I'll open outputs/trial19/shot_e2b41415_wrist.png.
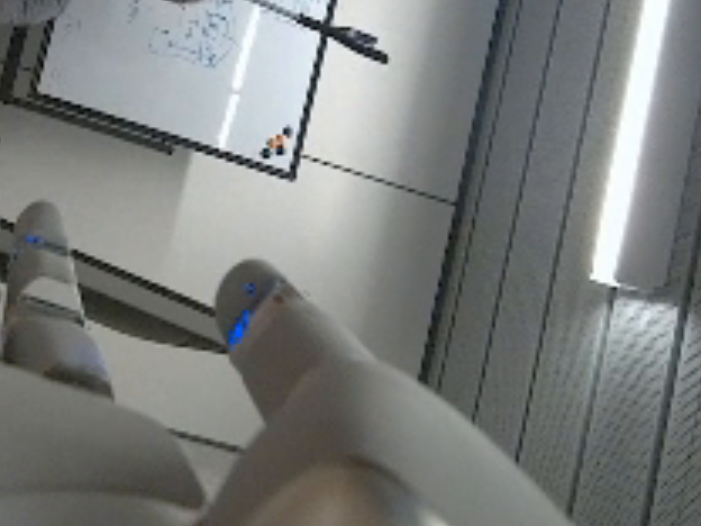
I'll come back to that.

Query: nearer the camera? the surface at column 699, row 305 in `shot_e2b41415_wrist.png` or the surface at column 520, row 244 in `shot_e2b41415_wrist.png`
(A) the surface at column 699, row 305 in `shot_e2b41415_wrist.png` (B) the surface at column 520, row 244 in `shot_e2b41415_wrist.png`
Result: (A)
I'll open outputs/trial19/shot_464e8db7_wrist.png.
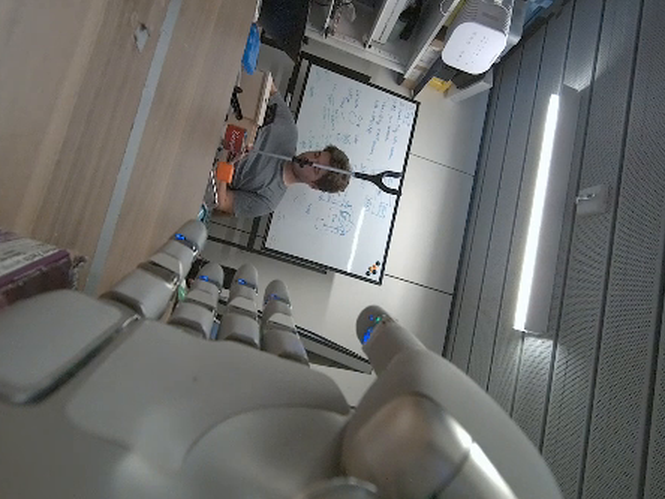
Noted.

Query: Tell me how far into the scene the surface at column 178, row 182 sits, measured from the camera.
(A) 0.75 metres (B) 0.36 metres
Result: (B)
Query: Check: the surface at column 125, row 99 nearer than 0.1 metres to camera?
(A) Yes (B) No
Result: (B)
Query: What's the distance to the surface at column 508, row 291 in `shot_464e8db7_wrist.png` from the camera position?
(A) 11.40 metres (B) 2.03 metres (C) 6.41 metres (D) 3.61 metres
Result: (B)
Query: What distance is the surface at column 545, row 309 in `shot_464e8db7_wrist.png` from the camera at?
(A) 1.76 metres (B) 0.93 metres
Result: (A)
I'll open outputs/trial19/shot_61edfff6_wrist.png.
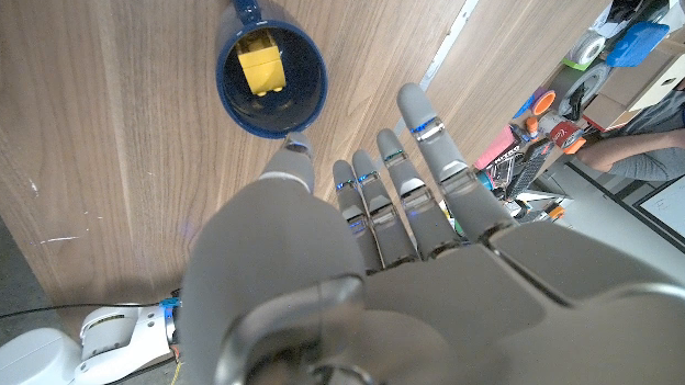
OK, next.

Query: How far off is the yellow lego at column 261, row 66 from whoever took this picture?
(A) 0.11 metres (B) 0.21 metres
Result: (B)
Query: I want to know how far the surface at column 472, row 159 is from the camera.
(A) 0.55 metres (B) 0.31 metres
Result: (A)
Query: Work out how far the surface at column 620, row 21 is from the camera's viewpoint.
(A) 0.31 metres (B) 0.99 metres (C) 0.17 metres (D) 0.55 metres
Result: (D)
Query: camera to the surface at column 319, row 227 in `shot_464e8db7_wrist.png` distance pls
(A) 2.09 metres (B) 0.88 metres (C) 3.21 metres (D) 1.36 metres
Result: (A)
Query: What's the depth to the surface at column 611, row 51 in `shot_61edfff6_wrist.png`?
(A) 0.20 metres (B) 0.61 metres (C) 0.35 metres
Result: (B)
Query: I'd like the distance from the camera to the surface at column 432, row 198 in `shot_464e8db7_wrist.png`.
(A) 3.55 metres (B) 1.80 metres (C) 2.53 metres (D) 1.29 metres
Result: (C)
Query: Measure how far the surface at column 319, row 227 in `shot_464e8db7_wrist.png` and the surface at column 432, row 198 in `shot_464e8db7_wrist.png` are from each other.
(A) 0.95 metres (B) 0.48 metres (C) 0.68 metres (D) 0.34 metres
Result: (A)
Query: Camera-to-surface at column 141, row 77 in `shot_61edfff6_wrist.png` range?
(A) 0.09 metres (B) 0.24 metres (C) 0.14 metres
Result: (B)
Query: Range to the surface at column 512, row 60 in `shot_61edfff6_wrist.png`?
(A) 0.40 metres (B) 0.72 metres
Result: (A)
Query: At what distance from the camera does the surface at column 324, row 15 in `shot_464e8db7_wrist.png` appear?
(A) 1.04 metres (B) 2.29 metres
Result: (B)
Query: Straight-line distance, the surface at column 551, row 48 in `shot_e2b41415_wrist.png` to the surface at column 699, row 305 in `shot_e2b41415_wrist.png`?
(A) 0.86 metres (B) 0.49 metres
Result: (A)
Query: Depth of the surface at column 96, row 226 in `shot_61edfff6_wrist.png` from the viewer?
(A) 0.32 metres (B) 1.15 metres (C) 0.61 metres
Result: (A)
